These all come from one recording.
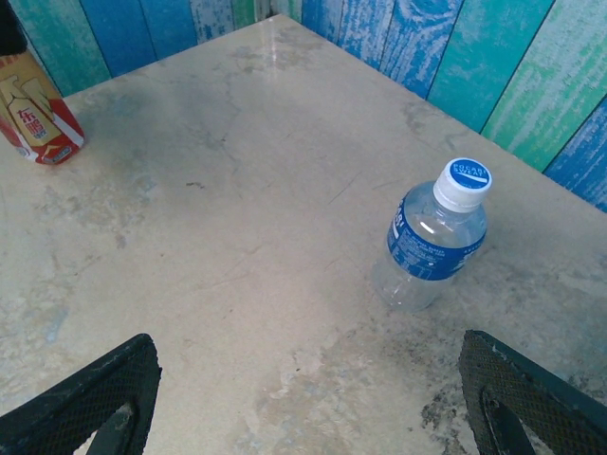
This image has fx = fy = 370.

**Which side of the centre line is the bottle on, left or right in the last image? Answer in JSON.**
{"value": "right"}

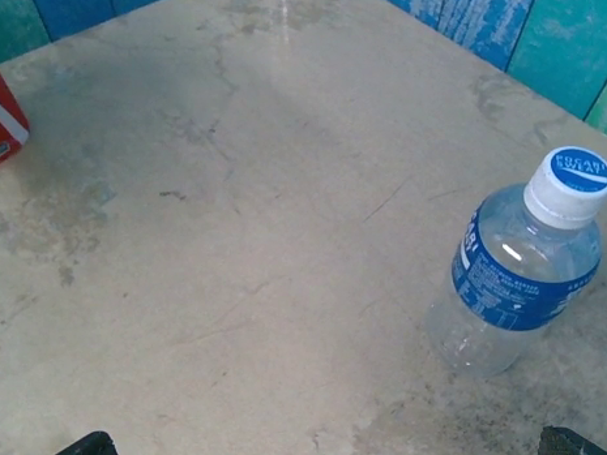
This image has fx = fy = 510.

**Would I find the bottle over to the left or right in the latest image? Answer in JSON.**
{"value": "right"}

